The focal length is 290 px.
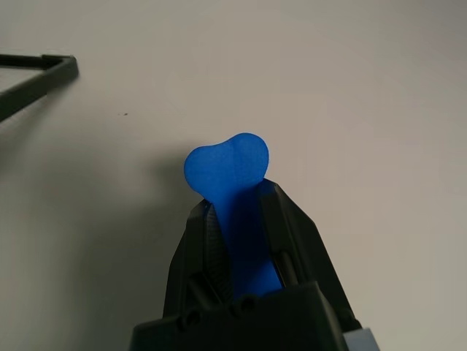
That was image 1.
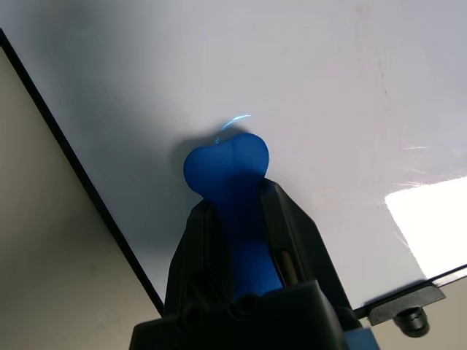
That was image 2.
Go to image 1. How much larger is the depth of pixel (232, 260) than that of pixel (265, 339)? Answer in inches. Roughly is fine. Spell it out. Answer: Three inches
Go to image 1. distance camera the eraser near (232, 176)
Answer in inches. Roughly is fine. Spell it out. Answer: Five inches
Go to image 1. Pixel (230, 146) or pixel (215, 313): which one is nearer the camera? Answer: Pixel (215, 313)
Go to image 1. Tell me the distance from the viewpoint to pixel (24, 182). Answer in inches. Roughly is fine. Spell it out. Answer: Seven inches
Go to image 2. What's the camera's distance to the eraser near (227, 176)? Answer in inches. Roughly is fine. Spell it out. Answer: Five inches
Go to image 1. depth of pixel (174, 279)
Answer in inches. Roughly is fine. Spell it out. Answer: Four inches
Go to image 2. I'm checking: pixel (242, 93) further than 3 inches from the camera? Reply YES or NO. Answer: YES
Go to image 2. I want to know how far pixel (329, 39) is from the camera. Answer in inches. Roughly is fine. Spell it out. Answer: Five inches
